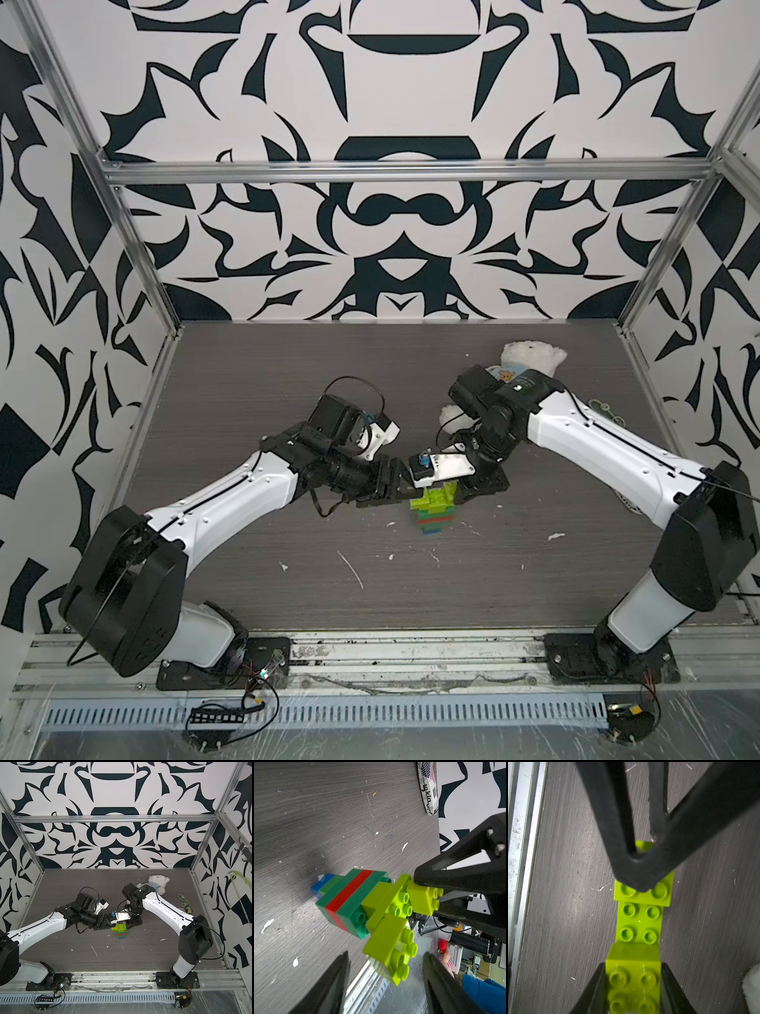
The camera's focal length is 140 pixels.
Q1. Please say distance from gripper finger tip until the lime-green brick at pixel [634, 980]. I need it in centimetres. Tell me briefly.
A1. Looks like 1.6 cm.

